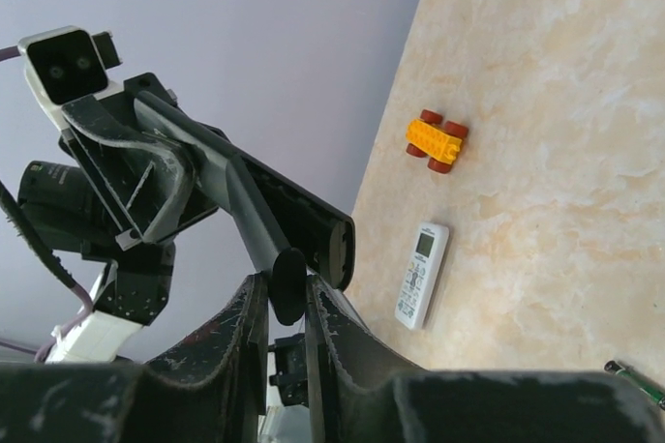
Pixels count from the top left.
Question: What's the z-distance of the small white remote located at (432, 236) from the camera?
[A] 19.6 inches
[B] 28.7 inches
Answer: A

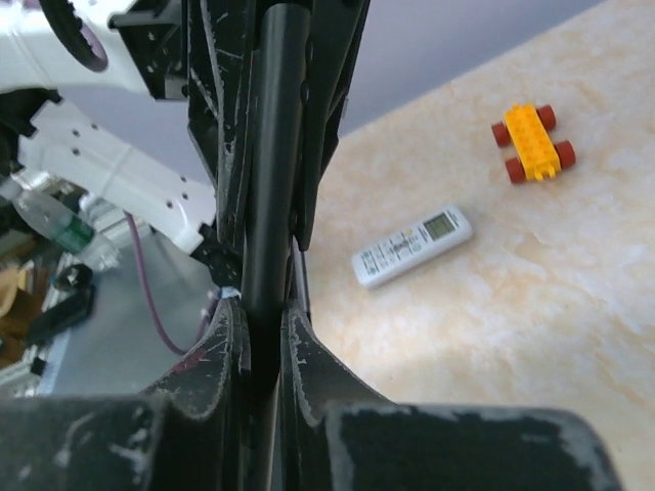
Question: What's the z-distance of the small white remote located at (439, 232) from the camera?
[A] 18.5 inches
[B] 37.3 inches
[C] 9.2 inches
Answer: A

